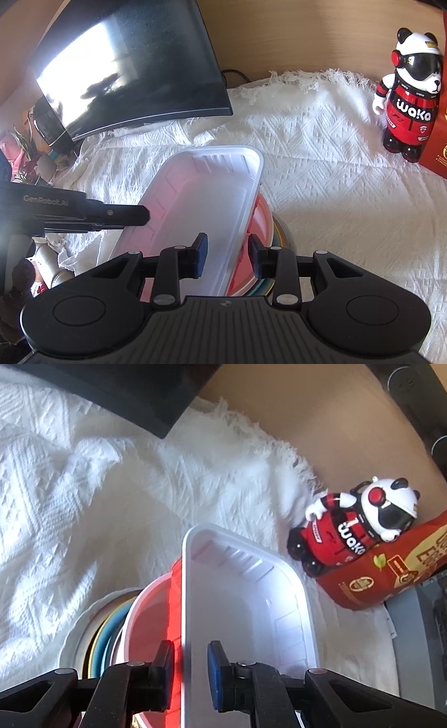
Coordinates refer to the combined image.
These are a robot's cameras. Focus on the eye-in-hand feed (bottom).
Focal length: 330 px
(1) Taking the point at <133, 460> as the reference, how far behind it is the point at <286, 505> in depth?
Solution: 19.5 cm
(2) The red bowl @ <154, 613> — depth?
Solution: 19.4 cm
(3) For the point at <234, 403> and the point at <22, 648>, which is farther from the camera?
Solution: The point at <234, 403>
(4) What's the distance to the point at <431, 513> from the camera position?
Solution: 58.3 cm
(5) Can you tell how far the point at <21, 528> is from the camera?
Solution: 24.4 cm
